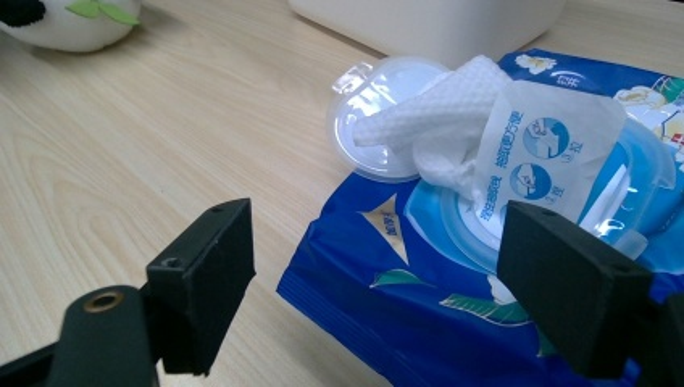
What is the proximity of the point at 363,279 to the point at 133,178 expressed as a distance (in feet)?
0.609

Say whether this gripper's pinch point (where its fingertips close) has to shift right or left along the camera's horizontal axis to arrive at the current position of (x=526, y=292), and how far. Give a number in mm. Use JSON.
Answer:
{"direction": "right", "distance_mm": 42}

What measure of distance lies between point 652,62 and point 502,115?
0.870 feet

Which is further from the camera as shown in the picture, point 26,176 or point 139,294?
point 26,176

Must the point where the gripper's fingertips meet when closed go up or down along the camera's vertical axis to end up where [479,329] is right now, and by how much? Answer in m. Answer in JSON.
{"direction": "down", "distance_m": 0.032}

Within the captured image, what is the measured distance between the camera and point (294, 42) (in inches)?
13.65

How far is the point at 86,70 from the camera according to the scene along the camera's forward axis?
1.095 ft

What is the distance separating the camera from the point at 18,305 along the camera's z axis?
0.173 m

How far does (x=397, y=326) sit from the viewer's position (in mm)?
119

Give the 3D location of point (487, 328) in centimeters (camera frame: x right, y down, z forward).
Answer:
(4.4, 4.0, 10.4)

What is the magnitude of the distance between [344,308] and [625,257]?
0.291ft

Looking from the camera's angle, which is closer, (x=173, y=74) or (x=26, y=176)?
(x=26, y=176)

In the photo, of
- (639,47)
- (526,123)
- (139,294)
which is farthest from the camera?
(639,47)

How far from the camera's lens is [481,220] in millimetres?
148

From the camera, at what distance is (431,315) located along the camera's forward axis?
0.364 ft

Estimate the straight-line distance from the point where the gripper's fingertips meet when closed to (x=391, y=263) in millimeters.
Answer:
28

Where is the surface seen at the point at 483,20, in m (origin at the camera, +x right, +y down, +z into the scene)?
(0.098, -0.121, 0.240)

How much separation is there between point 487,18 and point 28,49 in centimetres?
45.6

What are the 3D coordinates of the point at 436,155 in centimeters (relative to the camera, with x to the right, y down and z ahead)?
(4.1, -1.7, 15.2)

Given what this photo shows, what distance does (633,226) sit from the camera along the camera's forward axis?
5.07 inches

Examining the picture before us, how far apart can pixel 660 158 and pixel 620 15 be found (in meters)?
0.304

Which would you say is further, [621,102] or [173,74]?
[173,74]

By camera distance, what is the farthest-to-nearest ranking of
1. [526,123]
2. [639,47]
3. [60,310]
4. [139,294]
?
[639,47] → [60,310] → [526,123] → [139,294]

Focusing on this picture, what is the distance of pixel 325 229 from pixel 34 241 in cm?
18.2

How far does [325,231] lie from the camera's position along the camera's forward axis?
0.441ft

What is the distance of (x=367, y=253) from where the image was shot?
0.131 m

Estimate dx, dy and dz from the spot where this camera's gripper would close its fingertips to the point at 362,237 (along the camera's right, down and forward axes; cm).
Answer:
(-0.1, 0.8, 2.3)
